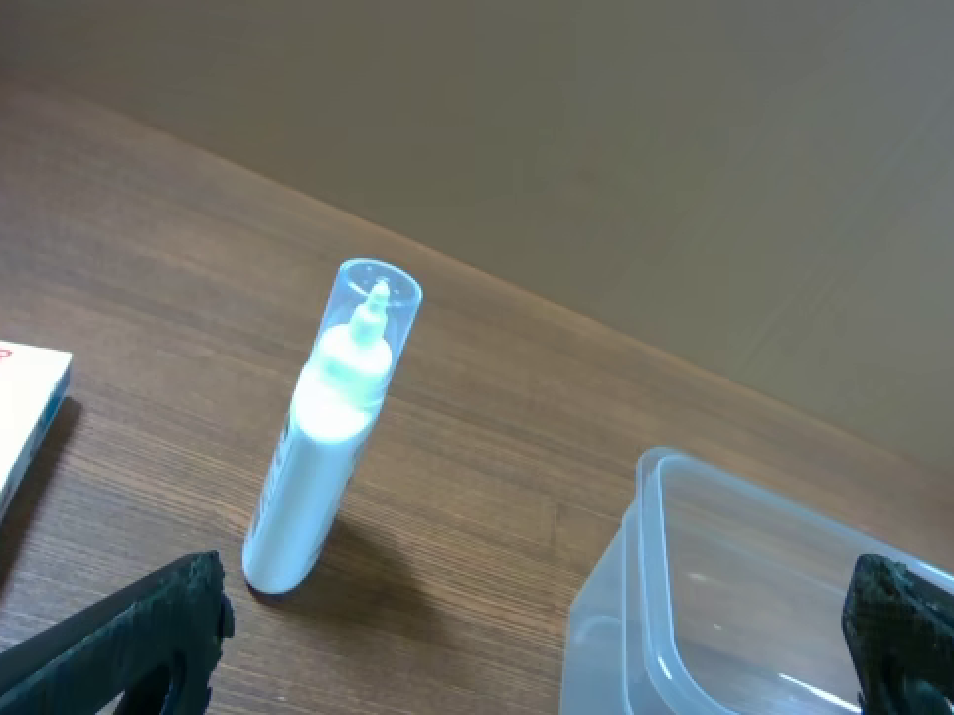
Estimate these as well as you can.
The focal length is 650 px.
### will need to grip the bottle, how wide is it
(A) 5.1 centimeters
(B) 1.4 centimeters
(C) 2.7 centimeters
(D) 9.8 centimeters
(C)

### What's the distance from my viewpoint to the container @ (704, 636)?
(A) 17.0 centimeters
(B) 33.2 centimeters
(B)

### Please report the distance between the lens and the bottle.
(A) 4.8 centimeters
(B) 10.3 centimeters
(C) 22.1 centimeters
(C)

